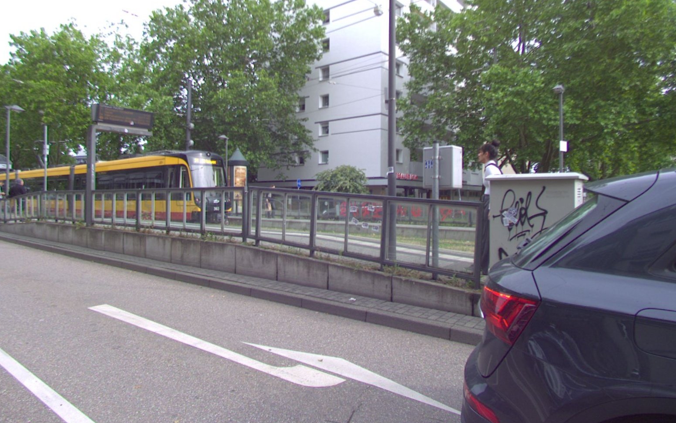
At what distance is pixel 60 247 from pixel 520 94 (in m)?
23.3

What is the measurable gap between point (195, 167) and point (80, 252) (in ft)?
28.6

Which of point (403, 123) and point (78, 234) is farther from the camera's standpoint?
point (403, 123)

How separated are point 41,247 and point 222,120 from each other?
90.1 feet

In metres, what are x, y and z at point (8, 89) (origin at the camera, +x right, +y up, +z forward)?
(-31.63, 11.37, 39.16)

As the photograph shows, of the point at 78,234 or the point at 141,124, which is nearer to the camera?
the point at 78,234

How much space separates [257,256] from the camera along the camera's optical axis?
6812 mm

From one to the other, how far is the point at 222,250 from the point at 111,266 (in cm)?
313

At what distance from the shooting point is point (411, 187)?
42.0m

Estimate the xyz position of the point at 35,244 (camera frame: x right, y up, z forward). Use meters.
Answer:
(-8.68, -0.93, 11.92)

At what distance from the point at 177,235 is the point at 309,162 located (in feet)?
120

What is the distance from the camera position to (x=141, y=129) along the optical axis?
12.1 m

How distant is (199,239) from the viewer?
7.93 m

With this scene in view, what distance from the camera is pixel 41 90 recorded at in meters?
35.4

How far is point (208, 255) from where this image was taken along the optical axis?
302 inches

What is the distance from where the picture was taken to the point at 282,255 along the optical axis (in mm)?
6495

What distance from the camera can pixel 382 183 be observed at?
37.2m

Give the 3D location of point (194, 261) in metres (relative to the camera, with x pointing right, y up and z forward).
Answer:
(-2.67, -0.90, 7.92)

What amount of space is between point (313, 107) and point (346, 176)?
13.1 m

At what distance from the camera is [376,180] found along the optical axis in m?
37.6

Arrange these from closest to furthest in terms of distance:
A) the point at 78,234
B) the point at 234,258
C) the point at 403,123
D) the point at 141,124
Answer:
the point at 234,258
the point at 78,234
the point at 141,124
the point at 403,123

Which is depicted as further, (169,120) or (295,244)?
(169,120)

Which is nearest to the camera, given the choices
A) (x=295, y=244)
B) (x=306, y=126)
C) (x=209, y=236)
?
(x=295, y=244)
